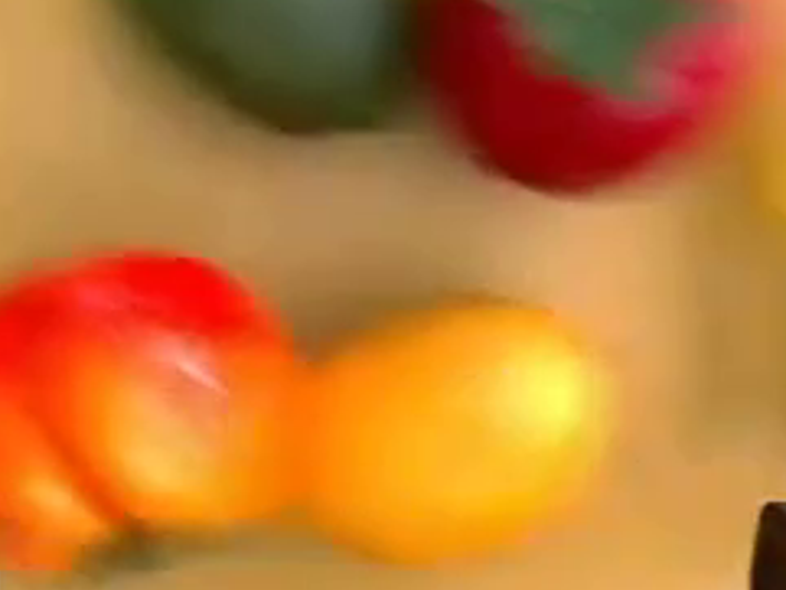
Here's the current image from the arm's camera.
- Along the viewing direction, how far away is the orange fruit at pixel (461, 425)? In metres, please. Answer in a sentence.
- In camera coordinates, the orange fruit at pixel (461, 425) has a depth of 0.222 m.
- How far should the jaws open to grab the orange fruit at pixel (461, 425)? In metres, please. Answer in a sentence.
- The orange fruit at pixel (461, 425) has a width of 0.066 m.
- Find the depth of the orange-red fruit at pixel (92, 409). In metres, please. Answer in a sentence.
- The estimated depth of the orange-red fruit at pixel (92, 409) from the camera is 0.202 m.
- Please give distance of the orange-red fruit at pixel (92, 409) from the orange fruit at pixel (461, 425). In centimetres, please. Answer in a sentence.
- Going straight from the orange-red fruit at pixel (92, 409) to the orange fruit at pixel (461, 425) covers 7.6 cm.
